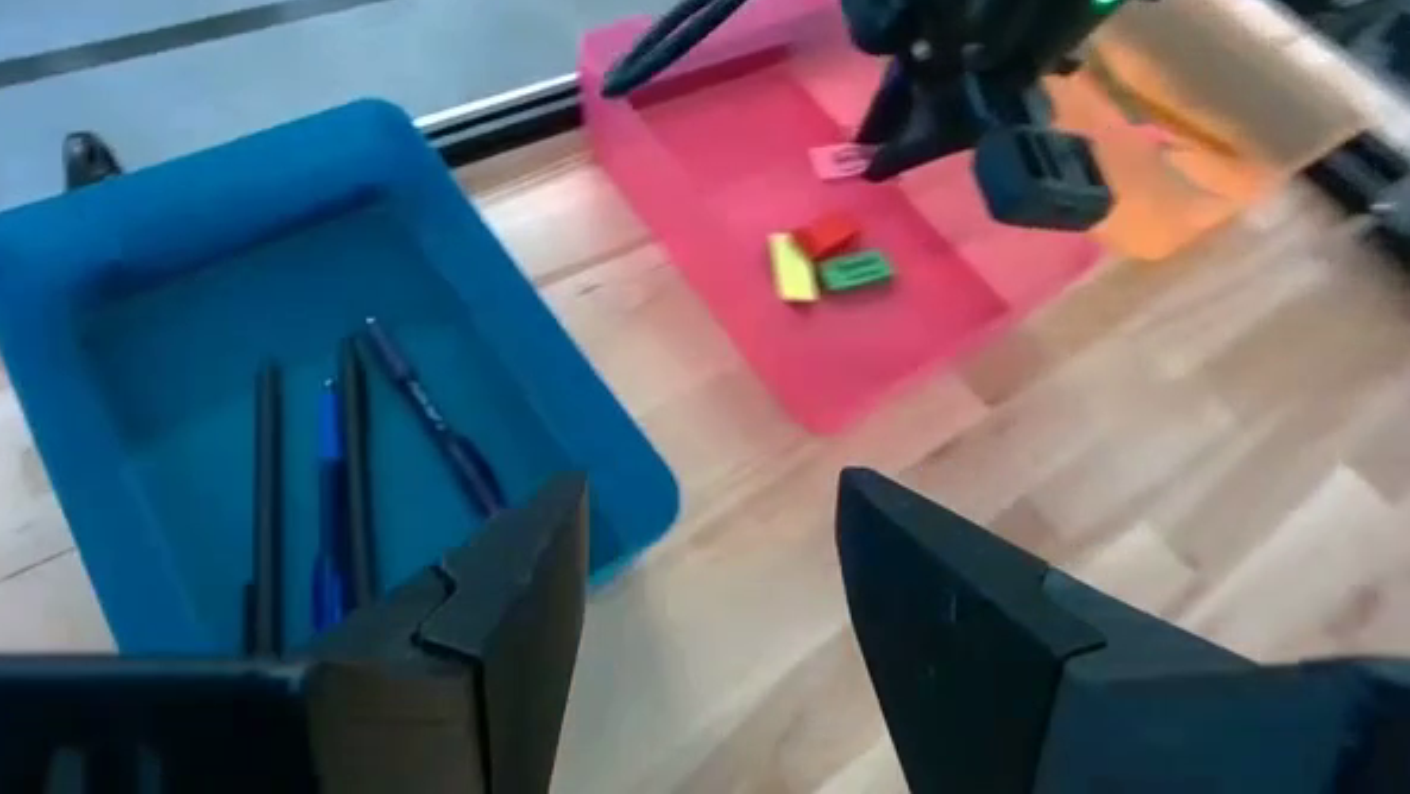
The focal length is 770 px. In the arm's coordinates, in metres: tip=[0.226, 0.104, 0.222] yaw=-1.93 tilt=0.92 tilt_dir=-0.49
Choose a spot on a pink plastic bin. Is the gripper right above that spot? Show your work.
Pink plastic bin: at (702, 143)
Where the gripper would land: (584, 730)
Error right in the picture ~ 0.055 m
Error up in the picture ~ 0.336 m
Picture right, in the arm's axes = (cos(yaw), sin(yaw)) = (cos(-1.93), sin(-1.93)) = (-0.352, -0.936)
Picture up, in the arm's axes = (-sin(yaw), cos(yaw)) = (0.936, -0.352)
Move = error right * picture right + error up * picture up = 0.055 * (-0.352, -0.936) + 0.336 * (0.936, -0.352) = (0.295, -0.170) m
Target = tip + move = (0.226, 0.104) + (0.295, -0.170) = (0.521, -0.066) m
Length of the move = sqrt(0.295**2 + (-0.170)**2) = 0.340 m
Lined up (within 0.02 m)? 0.340 >= 0.02, so no
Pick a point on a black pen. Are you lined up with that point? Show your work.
Black pen: at (464, 457)
Where the gripper would land: (584, 730)
Error right in the picture ~ -0.061 m
Error up in the picture ~ 0.113 m
Picture right, in the arm's axes = (cos(yaw), sin(yaw)) = (cos(-1.93), sin(-1.93)) = (-0.352, -0.936)
Picture up, in the arm's axes = (-sin(yaw), cos(yaw)) = (0.936, -0.352)
Move = error right * picture right + error up * picture up = -0.061 * (-0.352, -0.936) + 0.113 * (0.936, -0.352) = (0.127, 0.017) m
Target = tip + move = (0.226, 0.104) + (0.127, 0.017) = (0.353, 0.121) m
Length of the move = sqrt(0.127**2 + 0.017**2) = 0.128 m
Lined up (within 0.02 m)? 0.128 >= 0.02, so no
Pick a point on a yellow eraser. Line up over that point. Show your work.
Yellow eraser: at (797, 274)
Where the gripper would land: (584, 730)
Error right in the picture ~ 0.109 m
Error up in the picture ~ 0.240 m
Picture right, in the arm's axes = (cos(yaw), sin(yaw)) = (cos(-1.93), sin(-1.93)) = (-0.352, -0.936)
Picture up, in the arm's axes = (-sin(yaw), cos(yaw)) = (0.936, -0.352)
Move = error right * picture right + error up * picture up = 0.109 * (-0.352, -0.936) + 0.240 * (0.936, -0.352) = (0.186, -0.187) m
Target = tip + move = (0.226, 0.104) + (0.186, -0.187) = (0.412, -0.083) m
Length of the move = sqrt(0.186**2 + (-0.187)**2) = 0.264 m
Lined up to begin with (within 0.02 m)? 0.264 >= 0.02, so no
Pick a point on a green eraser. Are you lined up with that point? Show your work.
Green eraser: at (859, 269)
Where the gripper would land: (584, 730)
Error right in the picture ~ 0.146 m
Error up in the picture ~ 0.246 m
Picture right, in the arm's axes = (cos(yaw), sin(yaw)) = (cos(-1.93), sin(-1.93)) = (-0.352, -0.936)
Picture up, in the arm's axes = (-sin(yaw), cos(yaw)) = (0.936, -0.352)
Move = error right * picture right + error up * picture up = 0.146 * (-0.352, -0.936) + 0.246 * (0.936, -0.352) = (0.179, -0.223) m
Target = tip + move = (0.226, 0.104) + (0.179, -0.223) = (0.405, -0.119) m
Length of the move = sqrt(0.179**2 + (-0.223)**2) = 0.286 m
Lined up (within 0.02 m)? 0.286 >= 0.02, so no
